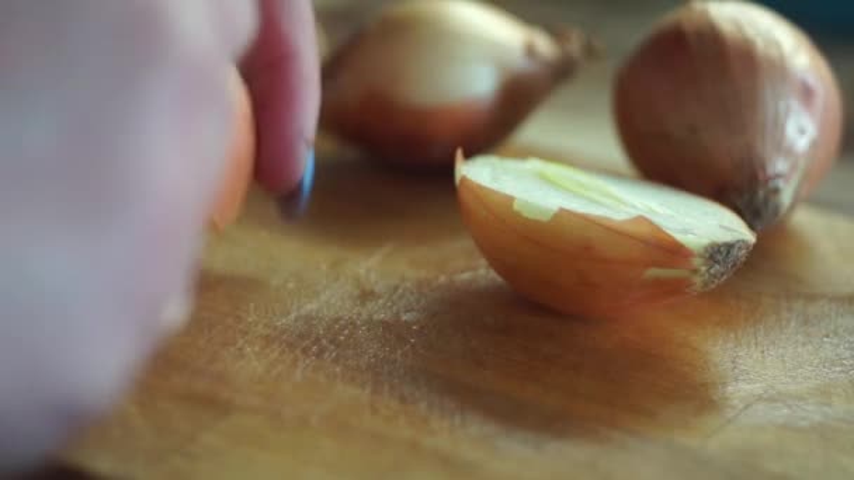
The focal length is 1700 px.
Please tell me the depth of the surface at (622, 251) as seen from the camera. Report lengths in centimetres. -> about 36 centimetres
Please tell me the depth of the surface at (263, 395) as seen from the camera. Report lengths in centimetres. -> about 35 centimetres
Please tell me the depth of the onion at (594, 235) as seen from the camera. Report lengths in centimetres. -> about 37 centimetres
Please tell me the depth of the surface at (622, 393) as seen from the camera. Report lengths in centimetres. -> about 35 centimetres
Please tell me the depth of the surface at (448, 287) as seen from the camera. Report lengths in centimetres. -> about 40 centimetres
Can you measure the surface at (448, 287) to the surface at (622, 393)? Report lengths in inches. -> about 2 inches
